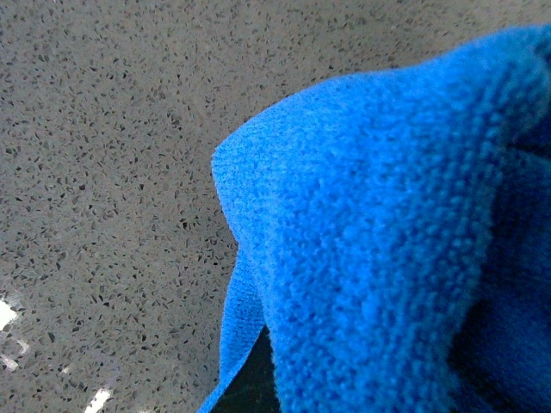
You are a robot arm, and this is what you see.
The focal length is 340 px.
Of the surface at (436, 217) and the surface at (36, 218), the one with the larger depth is the surface at (36, 218).
Of the surface at (118, 290) and the plush towel near (370, 242), the one with the larger depth is the surface at (118, 290).
Of the surface at (341, 20) and the surface at (53, 138), the one with the larger depth is the surface at (341, 20).
From the look of it, the surface at (161, 264) is 15.0 cm from the camera.
